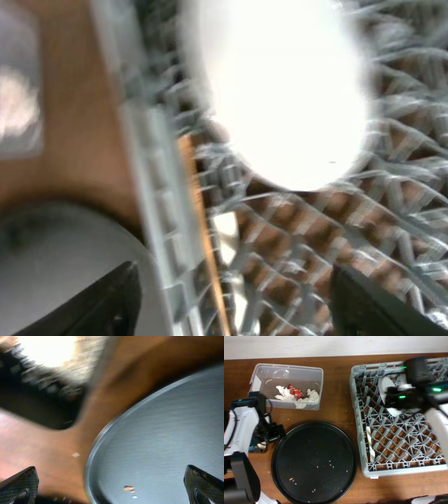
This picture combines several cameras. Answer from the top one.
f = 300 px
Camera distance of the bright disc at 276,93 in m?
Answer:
0.174
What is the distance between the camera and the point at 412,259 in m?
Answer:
0.286
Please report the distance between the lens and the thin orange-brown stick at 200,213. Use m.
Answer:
0.329
